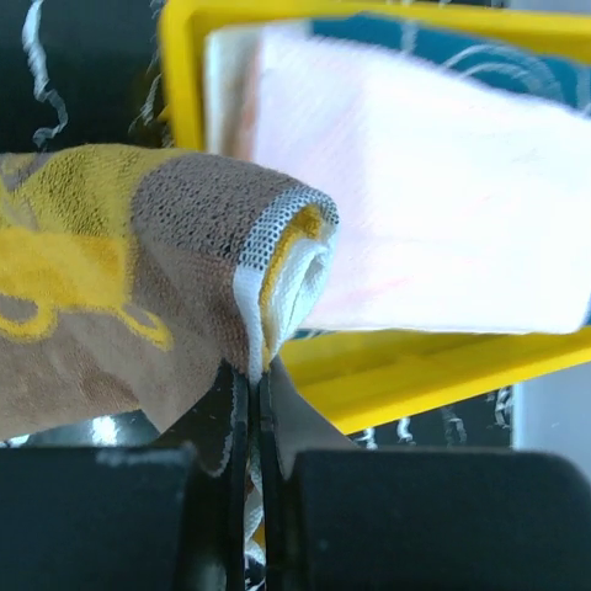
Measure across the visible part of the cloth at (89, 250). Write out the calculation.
Actual size ~ 10.2 cm
Edges: (77, 147), (110, 412)
Apparent size = sqrt((110 - 77)**2 + (412 - 147)**2) = 267 px
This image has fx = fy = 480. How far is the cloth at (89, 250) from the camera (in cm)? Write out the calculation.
Depth = focal length * actual size / apparent size = 480 * 10.2 / 267 = 18.3 cm
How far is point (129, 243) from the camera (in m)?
0.144
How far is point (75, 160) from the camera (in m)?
0.158
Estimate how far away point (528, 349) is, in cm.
35.9
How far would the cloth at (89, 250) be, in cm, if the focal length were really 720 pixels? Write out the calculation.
Depth = focal length * actual size / apparent size = 720 * 10.2 / 267 = 27.5 cm
